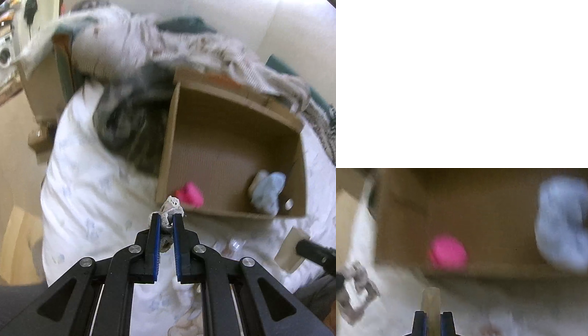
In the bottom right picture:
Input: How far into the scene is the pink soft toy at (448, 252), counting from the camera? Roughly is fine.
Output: 29 centimeters
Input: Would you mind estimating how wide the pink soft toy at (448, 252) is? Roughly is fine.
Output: 5 centimeters
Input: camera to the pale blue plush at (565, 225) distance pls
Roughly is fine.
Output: 17 centimeters
